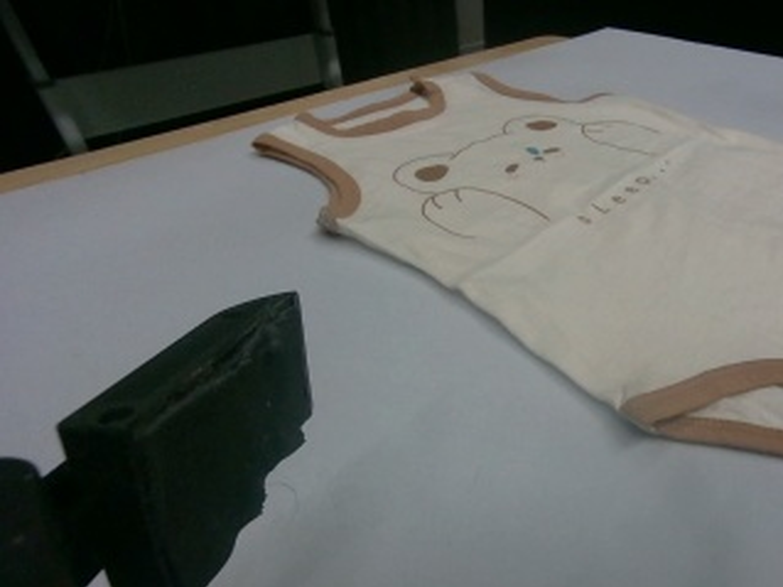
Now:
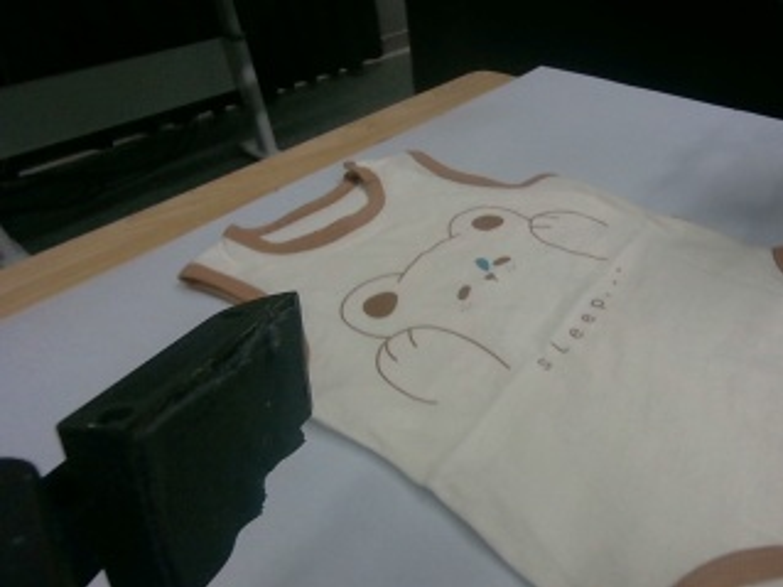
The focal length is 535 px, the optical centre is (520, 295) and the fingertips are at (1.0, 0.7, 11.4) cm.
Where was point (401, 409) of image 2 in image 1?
[440, 238]
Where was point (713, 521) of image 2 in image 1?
[743, 337]
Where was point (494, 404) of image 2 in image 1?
[530, 241]
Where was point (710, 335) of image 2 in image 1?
[757, 209]
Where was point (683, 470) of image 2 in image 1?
[717, 299]
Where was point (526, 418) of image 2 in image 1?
[560, 253]
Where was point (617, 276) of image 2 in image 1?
[665, 166]
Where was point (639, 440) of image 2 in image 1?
[673, 275]
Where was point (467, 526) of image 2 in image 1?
[491, 318]
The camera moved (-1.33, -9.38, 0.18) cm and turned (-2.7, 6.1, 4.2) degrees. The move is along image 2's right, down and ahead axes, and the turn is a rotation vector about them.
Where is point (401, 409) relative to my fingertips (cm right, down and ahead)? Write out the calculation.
Match in image 1: (440, 238)
Lens distortion: small
With the camera's turn undone = (440, 238) rotated by (2.7, -6.1, -4.2) degrees = (375, 219)
Shift in y = 219 - 409 = -190 px
Pixels from centre = 219 - 295 = -76 px
Depth = (focal length × move down - pixels from centre × move ahead) / shift = (535 × (-9.38) - (-76) × 0.18) / (-190) = (-5018.3 - (-13.68)) / (-190) = -5004.62 / (-190) = 26.3 cm
Right of the camera = (x - centre x) × depth / focal length = (401 - 520) × 26.3 / 535 = -5.8 cm
Down from the camera = (y - centre y) × depth / focal length = (409 - 295) × 26.3 / 535 = 5.6 cm
From the fingertips = (right, down, depth) - fingertips = (-5.8, 5.6, 26.3) - (1.0, 0.7, 11.4) = (-6.8, 4.9, 14.9) cm
Between the fingers? no
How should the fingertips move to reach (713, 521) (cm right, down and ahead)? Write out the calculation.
Match in image 1: (743, 337)
Lens distortion: small
With the camera's turn undone = (743, 337) rotated by (2.7, -6.1, -4.2) degrees = (680, 297)
Shift in y = 297 - 521 = -224 px
Pixels from centre = 297 - 295 = 2 px
Depth = (focal length × move down - pixels from centre × move ahead) / shift = (535 × (-9.38) - 2 × 0.18) / (-224) = (-5018.3 - 0.36) / (-224) = -5018.66 / (-224) = 22.4 cm
Right of the camera = (x - centre x) × depth / focal length = (713 - 520) × 22.4 / 535 = 8.1 cm
Down from the camera = (y - centre y) × depth / focal length = (521 - 295) × 22.4 / 535 = 9.5 cm
From the fingertips = (right, down, depth) - fingertips = (8.1, 9.5, 22.4) - (1.0, 0.7, 11.4) = (7.1, 8.8, 11.0) cm
Between the fingers? no
